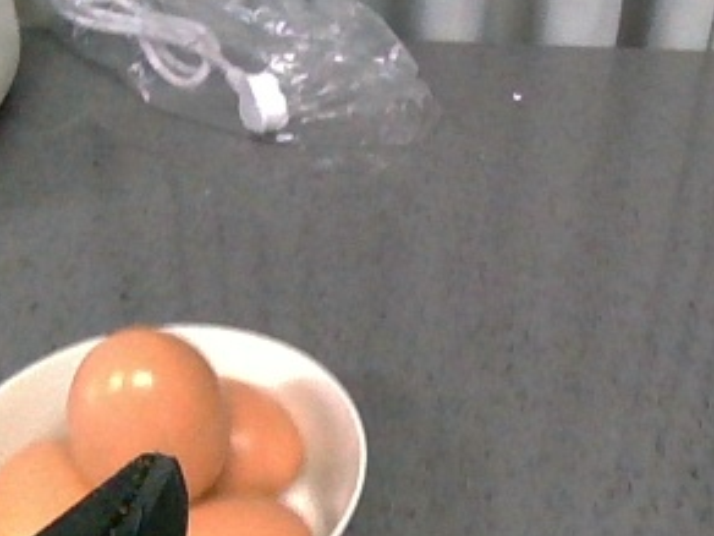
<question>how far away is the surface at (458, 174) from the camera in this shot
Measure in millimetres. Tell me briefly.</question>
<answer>The surface at (458, 174) sits about 522 millimeters away.</answer>
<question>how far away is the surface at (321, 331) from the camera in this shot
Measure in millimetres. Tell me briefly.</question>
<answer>The surface at (321, 331) sits about 411 millimeters away.</answer>
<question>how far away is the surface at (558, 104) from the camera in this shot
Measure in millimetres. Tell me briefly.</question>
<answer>The surface at (558, 104) sits about 597 millimeters away.</answer>
